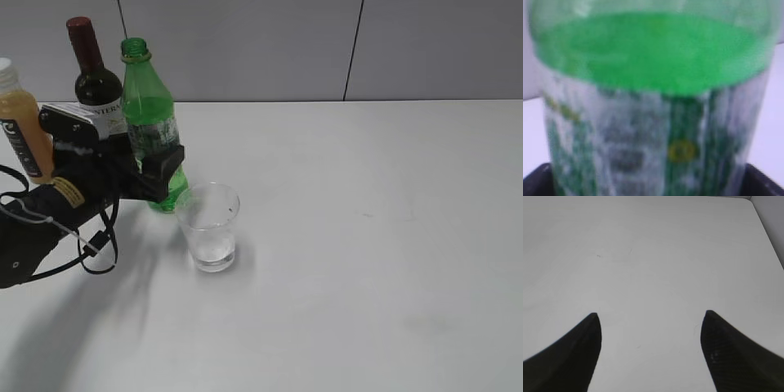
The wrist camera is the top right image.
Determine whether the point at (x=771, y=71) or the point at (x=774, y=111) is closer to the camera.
the point at (x=774, y=111)
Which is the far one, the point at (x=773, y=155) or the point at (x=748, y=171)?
the point at (x=773, y=155)
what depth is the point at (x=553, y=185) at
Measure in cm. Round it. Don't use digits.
eleven centimetres
